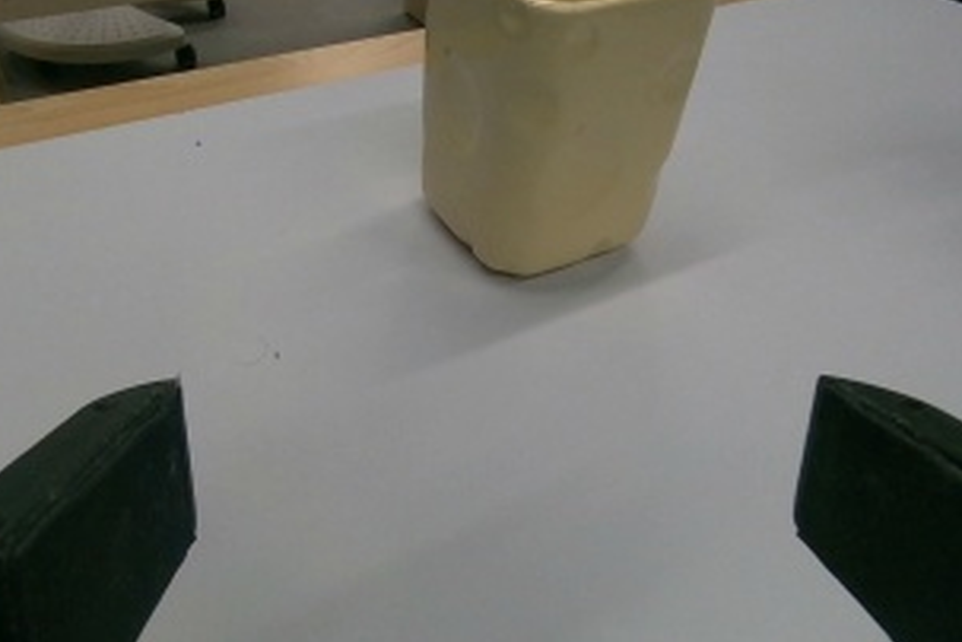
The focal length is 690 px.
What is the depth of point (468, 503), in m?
0.212
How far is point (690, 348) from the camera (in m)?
0.262
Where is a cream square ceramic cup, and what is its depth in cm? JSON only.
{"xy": [560, 61], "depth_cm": 21.3}
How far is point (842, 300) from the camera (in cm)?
28.4
